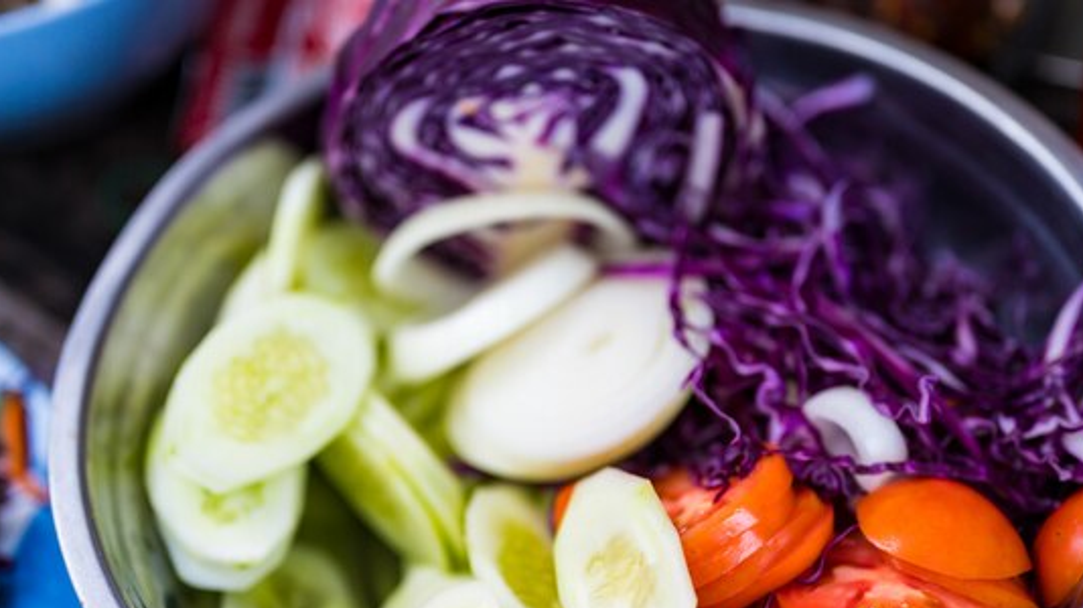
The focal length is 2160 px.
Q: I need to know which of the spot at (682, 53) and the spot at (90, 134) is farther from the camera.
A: the spot at (90, 134)
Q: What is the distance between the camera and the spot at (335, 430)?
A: approximately 557 millimeters
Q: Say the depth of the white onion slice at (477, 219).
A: approximately 592 millimeters
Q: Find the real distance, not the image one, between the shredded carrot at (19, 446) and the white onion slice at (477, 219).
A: approximately 147 millimeters
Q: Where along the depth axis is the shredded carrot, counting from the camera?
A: approximately 615 millimeters
